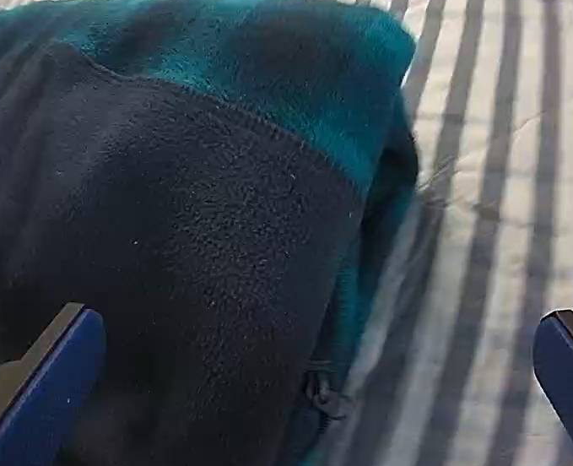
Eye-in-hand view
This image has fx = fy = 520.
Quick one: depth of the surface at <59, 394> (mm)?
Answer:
Around 90 millimetres.
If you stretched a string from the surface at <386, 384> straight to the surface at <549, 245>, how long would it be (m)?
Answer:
It's about 0.078 metres.
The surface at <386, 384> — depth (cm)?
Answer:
17.0 centimetres.
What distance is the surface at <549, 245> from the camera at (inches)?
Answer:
Estimated at 6.9 inches.
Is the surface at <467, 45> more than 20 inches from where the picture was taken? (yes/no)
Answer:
No
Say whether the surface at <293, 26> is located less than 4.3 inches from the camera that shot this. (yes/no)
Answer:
No
